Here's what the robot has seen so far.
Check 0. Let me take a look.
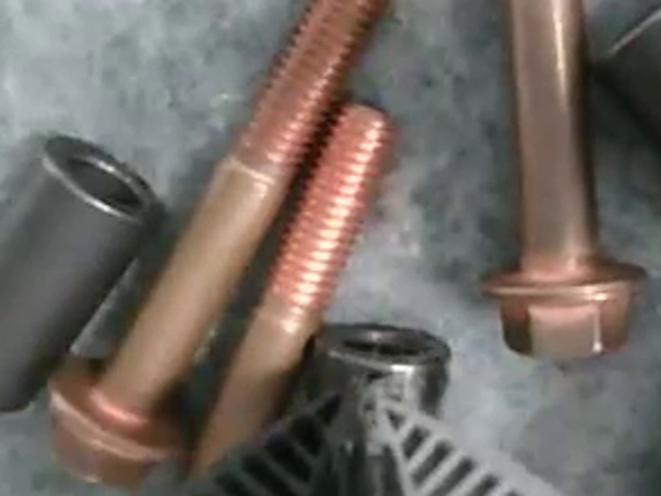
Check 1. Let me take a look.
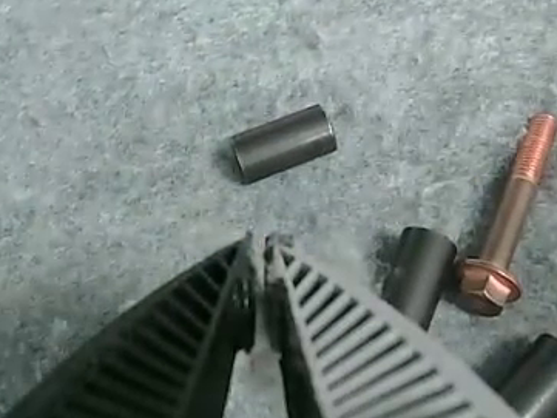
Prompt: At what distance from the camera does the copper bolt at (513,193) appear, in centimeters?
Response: 21.5 centimeters

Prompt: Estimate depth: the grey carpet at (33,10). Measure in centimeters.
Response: 28.6 centimeters

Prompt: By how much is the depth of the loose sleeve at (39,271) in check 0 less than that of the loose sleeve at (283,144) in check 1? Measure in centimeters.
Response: 9.7 centimeters

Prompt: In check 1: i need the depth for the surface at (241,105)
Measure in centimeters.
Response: 25.2 centimeters

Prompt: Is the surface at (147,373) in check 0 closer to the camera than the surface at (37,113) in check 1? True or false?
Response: true

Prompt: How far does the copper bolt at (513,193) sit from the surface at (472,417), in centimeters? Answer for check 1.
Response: 14.1 centimeters

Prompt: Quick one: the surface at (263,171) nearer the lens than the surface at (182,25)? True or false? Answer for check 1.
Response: true

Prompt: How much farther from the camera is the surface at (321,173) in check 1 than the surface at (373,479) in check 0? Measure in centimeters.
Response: 11.7 centimeters

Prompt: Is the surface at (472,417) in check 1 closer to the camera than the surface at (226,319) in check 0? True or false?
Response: true

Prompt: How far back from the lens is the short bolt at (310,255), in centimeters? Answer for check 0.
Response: 13.3 centimeters

